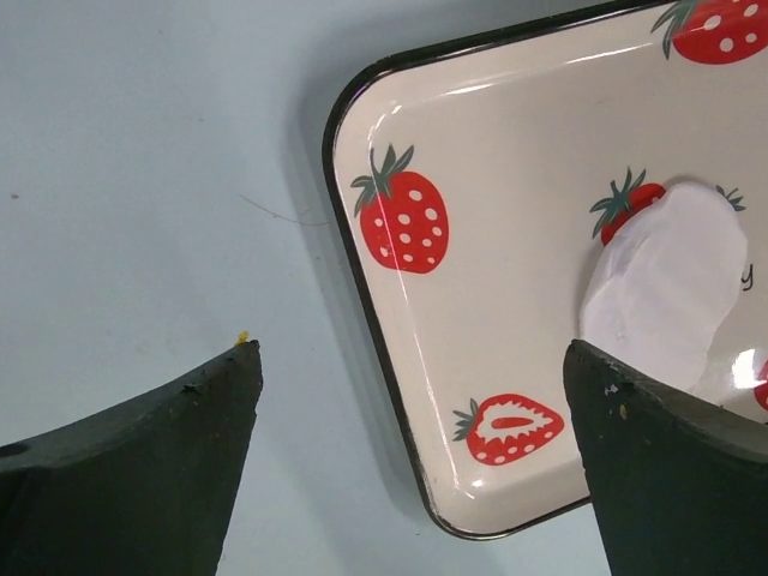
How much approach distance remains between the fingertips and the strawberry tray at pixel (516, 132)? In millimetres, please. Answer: 141 millimetres.
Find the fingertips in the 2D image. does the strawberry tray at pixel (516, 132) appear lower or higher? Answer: Higher.
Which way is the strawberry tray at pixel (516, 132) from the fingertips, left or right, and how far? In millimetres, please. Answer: Right by 51 millimetres.
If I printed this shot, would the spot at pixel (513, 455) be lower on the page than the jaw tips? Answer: Yes.
